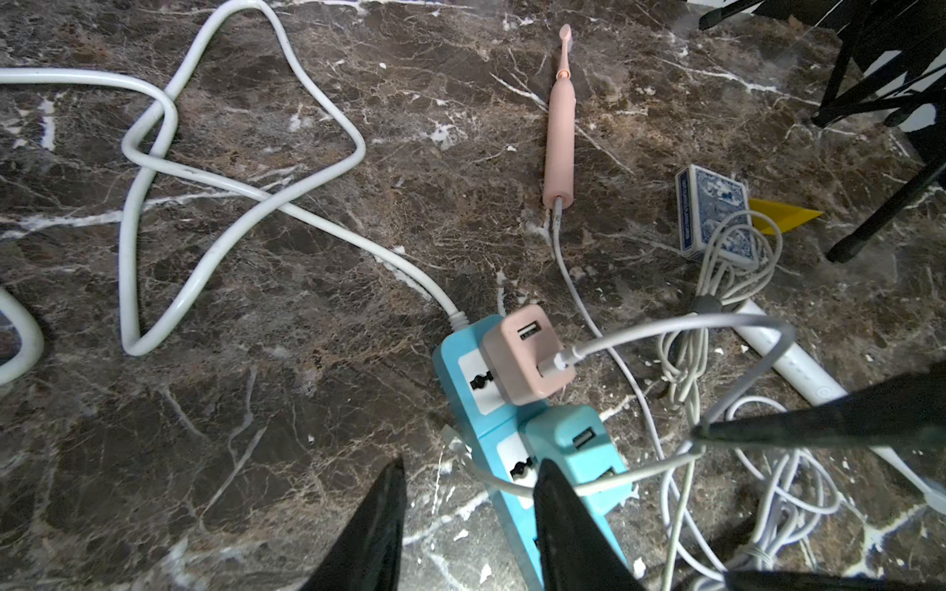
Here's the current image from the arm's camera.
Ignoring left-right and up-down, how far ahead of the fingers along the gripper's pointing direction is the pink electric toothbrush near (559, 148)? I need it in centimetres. 24.7 centimetres along the approach axis.
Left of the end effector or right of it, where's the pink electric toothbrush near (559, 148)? I'd say right.
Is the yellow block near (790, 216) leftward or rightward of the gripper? Right.
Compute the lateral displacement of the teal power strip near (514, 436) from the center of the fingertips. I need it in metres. Should be 0.028 metres right.
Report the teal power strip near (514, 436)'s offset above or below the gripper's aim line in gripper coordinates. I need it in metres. The up/down offset of the teal power strip near (514, 436) from the tool axis, in gripper coordinates, is 0.068 metres down.
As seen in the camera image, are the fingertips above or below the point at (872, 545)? In the camera image, the fingertips are above the point at (872, 545).
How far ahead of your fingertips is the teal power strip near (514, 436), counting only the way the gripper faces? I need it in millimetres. 69 millimetres forward.
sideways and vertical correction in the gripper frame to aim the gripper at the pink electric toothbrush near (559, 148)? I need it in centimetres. Move the gripper 8.4 centimetres right and 5.8 centimetres up.
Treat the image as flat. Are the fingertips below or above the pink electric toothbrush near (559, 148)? The fingertips appear below the pink electric toothbrush near (559, 148) in the image.
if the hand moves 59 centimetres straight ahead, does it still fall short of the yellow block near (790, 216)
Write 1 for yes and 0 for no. 0
